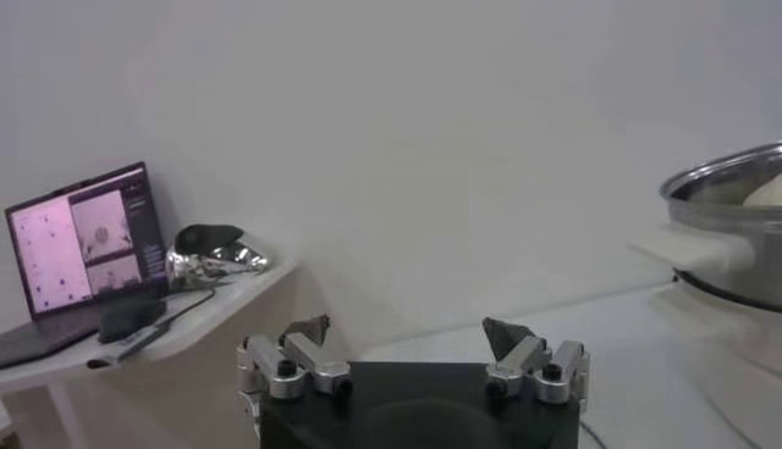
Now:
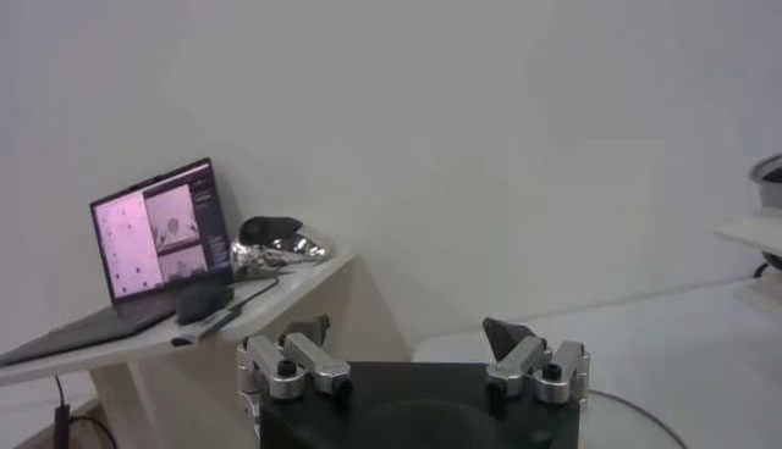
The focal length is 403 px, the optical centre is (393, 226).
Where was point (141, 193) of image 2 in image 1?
[66, 198]
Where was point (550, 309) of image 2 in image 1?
[492, 315]
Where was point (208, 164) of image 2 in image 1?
[142, 168]
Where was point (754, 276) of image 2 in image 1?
[673, 280]
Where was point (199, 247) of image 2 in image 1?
[132, 256]
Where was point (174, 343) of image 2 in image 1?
[90, 365]
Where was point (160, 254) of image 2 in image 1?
[88, 264]
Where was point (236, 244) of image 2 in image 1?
[172, 254]
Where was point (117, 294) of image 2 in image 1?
[38, 309]
